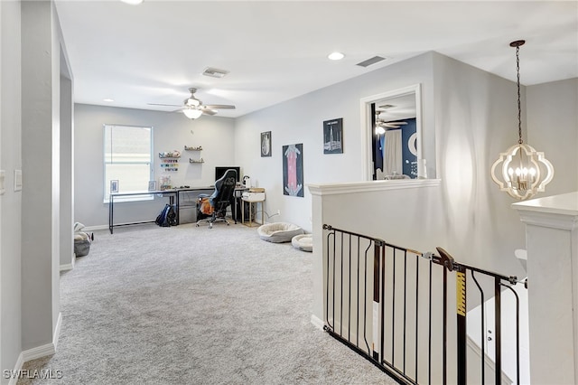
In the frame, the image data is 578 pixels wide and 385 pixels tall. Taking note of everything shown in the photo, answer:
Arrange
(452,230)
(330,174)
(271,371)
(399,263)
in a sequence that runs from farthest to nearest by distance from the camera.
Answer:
1. (330,174)
2. (452,230)
3. (399,263)
4. (271,371)

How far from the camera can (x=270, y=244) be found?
4.97 meters

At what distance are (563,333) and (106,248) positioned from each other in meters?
5.23

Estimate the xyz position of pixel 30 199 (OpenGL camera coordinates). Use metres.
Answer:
(-1.63, -0.04, -1.94)

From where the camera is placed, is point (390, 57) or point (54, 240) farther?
point (390, 57)

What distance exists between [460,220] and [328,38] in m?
2.62

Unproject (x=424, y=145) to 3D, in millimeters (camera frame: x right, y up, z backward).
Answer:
(1567, 550, -3570)

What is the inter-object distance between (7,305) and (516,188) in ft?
14.9

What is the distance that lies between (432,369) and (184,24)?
14.1ft

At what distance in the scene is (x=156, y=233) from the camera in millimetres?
5828

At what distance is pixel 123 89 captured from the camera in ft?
16.5

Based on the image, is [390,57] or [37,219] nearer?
[37,219]

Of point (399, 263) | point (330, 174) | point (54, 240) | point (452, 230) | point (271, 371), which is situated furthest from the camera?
point (330, 174)

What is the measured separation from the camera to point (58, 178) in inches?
93.5

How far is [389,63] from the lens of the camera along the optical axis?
3.85m

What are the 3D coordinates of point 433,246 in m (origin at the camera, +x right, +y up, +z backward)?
(1.64, -0.61, -3.48)

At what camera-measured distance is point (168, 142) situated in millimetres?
6984

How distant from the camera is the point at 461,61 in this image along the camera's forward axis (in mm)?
3766

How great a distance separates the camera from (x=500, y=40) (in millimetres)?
3168

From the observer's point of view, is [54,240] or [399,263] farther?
[399,263]

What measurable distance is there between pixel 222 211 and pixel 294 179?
198cm

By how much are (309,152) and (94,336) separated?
402cm

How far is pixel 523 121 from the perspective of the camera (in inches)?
191
